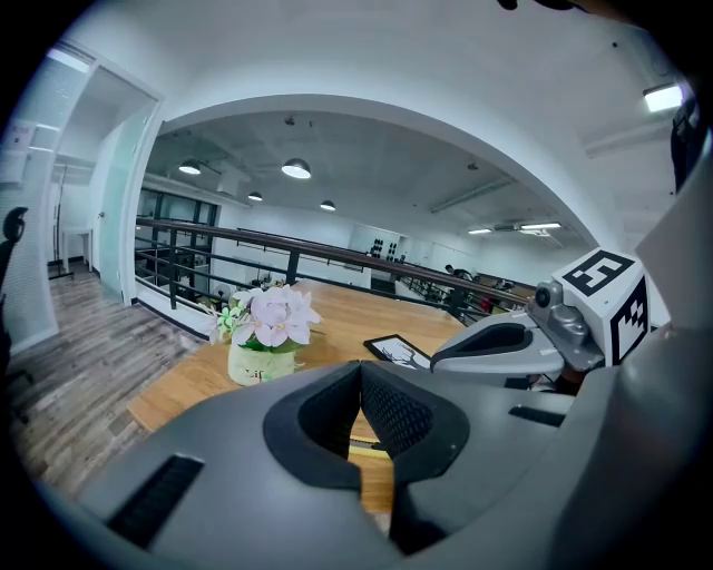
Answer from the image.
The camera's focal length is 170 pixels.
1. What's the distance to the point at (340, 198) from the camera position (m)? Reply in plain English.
Seen from the camera, the point at (340, 198) lies at a depth of 5.53 m.
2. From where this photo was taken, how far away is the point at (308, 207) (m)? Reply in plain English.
The point at (308, 207) is at a depth of 5.69 m.
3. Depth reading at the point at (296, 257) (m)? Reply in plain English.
The range from the camera to the point at (296, 257) is 1.16 m.
